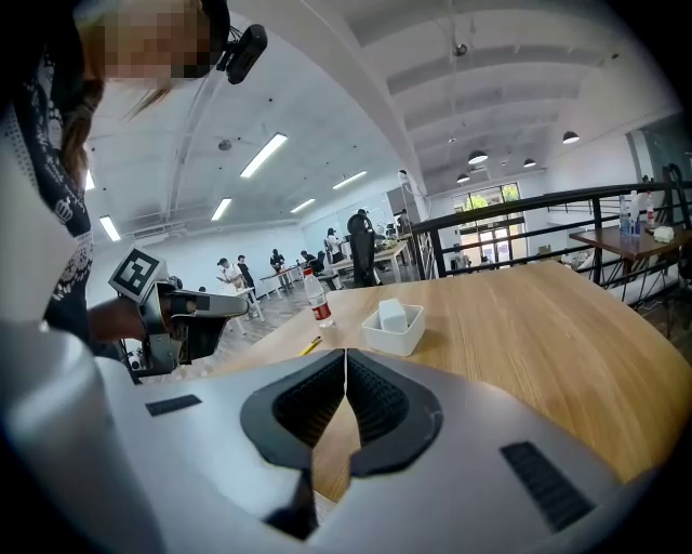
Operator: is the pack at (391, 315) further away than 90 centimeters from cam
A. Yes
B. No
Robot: B. No
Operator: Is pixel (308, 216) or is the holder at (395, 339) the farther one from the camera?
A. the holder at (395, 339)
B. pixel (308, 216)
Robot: B. pixel (308, 216)
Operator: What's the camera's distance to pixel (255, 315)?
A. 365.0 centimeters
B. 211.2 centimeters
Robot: A. 365.0 centimeters
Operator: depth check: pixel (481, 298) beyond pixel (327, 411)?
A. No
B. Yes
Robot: B. Yes
